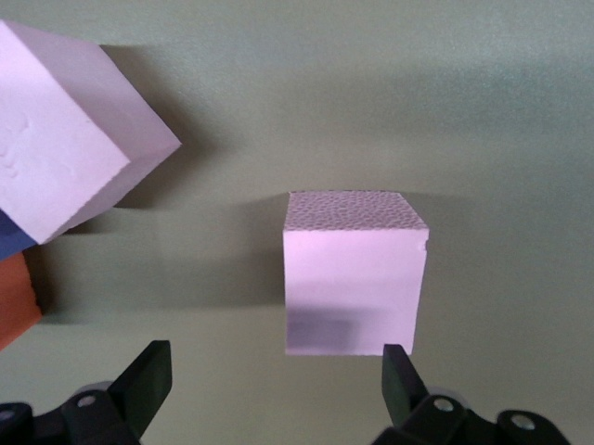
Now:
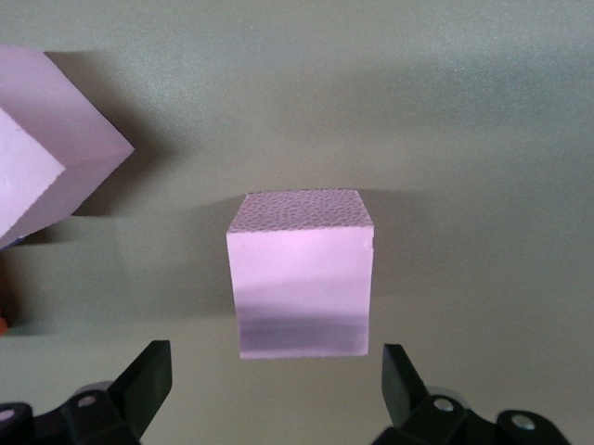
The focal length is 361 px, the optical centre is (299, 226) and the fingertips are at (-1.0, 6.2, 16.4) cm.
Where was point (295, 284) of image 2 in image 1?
[347, 282]
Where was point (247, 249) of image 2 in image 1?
[303, 248]
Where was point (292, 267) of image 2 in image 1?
[346, 266]
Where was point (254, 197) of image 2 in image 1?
[299, 195]
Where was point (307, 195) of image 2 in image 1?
[352, 196]
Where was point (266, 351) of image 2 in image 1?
[312, 348]
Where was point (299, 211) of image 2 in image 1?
[349, 212]
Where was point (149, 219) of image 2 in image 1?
[191, 213]
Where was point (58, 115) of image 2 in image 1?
[118, 108]
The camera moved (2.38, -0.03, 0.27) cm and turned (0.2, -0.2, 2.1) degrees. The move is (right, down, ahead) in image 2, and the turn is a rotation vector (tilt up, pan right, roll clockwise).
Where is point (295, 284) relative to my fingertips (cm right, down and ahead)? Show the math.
In image 1: (347, 282)
Lens distortion: small
Without the rotation = (347, 282) rotated by (-0.2, 0.2, -2.1) degrees = (350, 281)
Disparity in x = 350 − 295 = 55 px
Pixels from centre = 350 − 299 = 51 px
Depth = (focal length × move right − pixels from centre × move ahead) ÷ disparity = (361 × 2.38 − 51 × 0.27) ÷ 55 = (859.18 − 13.77) ÷ 55 = 845.41 ÷ 55 = 15.4 cm
Right of the camera = (x − centre x) × depth ÷ focal length = (295 − 299) × 15.4 ÷ 361 = -0.2 cm
Down from the camera = (y − centre y) × depth ÷ focal length = (284 − 226) × 15.4 ÷ 361 = 2.5 cm
From the fingertips = (right, down, depth) − fingertips = (-0.2, 2.5, 15.4) − (-1.0, 6.2, 16.4) = (0.8, -3.7, -1.0) cm
Is that point where the fingertips would close? no
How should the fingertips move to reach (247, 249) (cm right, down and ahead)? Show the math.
In image 1: (303, 248)
Lens distortion: small
Without the rotation = (303, 248) rotated by (-0.2, 0.2, -2.1) degrees = (305, 249)
Disparity in x = 305 − 247 = 58 px
Pixels from centre = 305 − 299 = 6 px
Depth = (focal length × move right − pixels from centre × move ahead) ÷ disparity = (361 × 2.38 − 6 × 0.27) ÷ 58 = (859.18 − 1.62) ÷ 58 = 857.56 ÷ 58 = 14.8 cm
Right of the camera = (x − centre x) × depth ÷ focal length = (247 − 299) × 14.8 ÷ 361 = -2.1 cm
Down from the camera = (y − centre y) × depth ÷ focal length = (249 − 226) × 14.8 ÷ 361 = 0.9 cm
From the fingertips = (right, down, depth) − fingertips = (-2.1, 0.9, 14.8) − (-1.0, 6.2, 16.4) = (-1.1, -5.3, -1.6) cm
Is that point where the fingertips would close? no
